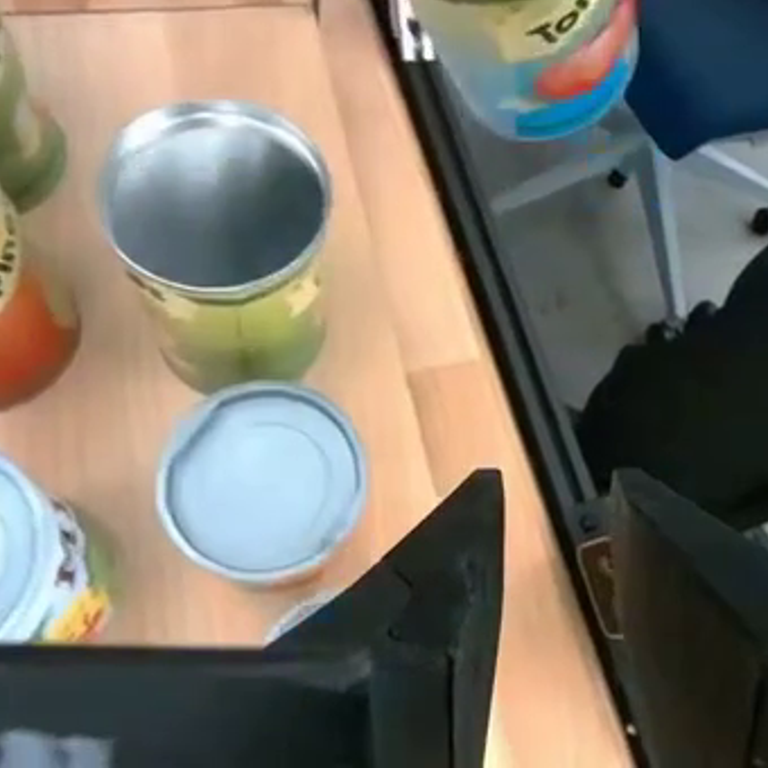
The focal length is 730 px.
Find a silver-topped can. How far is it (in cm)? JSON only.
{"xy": [215, 177], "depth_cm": 21.8}
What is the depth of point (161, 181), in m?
0.212
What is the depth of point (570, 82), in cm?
18.3
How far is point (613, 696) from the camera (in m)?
0.335
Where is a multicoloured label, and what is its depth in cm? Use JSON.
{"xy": [536, 46], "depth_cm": 17.4}
